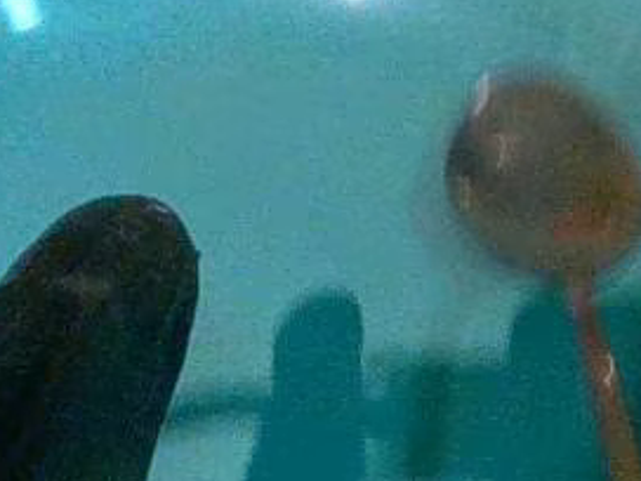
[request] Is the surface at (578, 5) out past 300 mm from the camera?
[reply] no
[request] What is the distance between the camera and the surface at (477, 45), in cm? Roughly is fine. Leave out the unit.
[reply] 19
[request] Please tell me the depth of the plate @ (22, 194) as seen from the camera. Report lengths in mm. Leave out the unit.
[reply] 188
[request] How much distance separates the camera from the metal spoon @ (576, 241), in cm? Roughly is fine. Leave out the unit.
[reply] 17
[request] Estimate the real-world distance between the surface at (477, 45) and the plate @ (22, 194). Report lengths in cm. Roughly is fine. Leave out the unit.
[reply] 9
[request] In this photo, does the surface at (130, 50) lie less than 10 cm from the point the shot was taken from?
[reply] no
